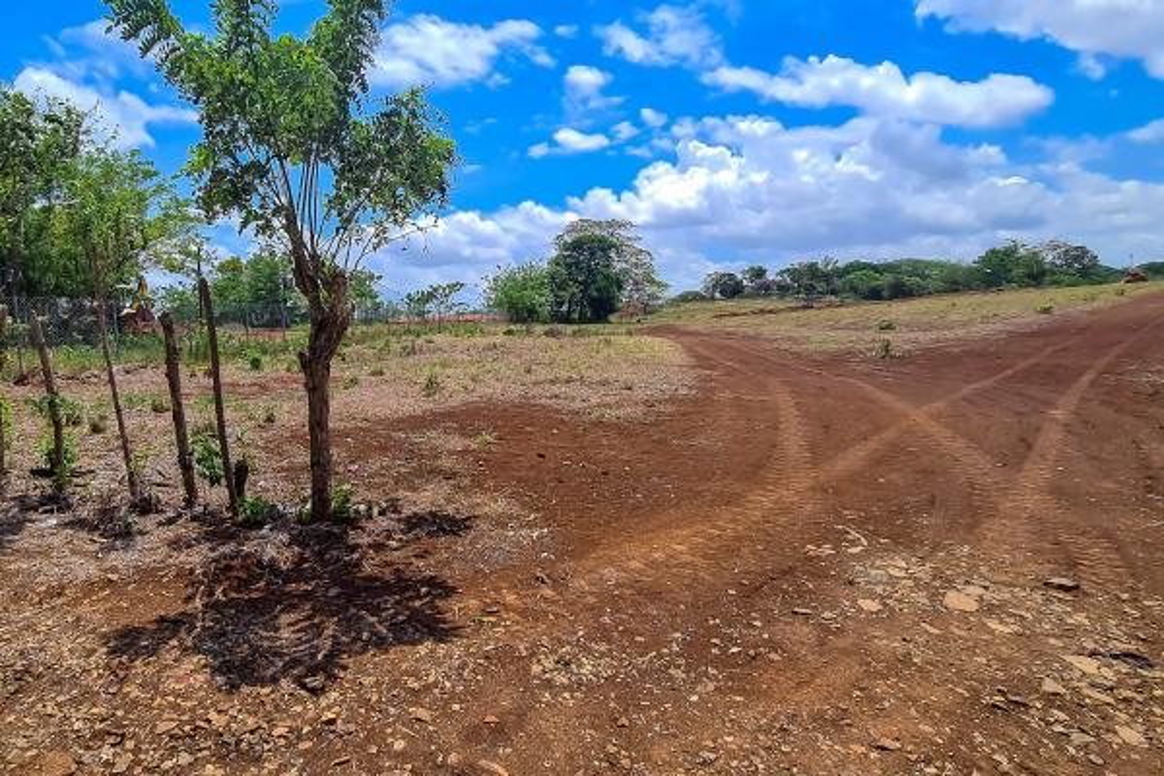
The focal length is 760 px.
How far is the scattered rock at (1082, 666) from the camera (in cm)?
491.0
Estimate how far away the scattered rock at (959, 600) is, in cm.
582.2
